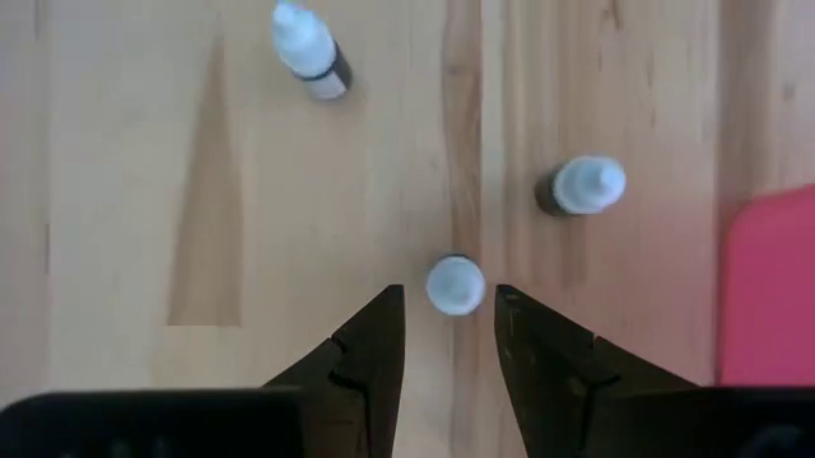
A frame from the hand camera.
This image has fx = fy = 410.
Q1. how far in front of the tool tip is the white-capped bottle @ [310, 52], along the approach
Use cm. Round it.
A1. 4 centimetres.

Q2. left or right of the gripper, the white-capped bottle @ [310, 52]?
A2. Left.

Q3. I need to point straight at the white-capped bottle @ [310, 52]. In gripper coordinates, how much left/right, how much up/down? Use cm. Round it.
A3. Left: 4 centimetres, up: 6 centimetres.

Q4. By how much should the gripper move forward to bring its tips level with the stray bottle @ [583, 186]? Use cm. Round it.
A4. 2 centimetres.

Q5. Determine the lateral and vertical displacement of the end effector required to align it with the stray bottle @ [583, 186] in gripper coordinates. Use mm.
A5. Right: 38 millimetres, up: 26 millimetres.

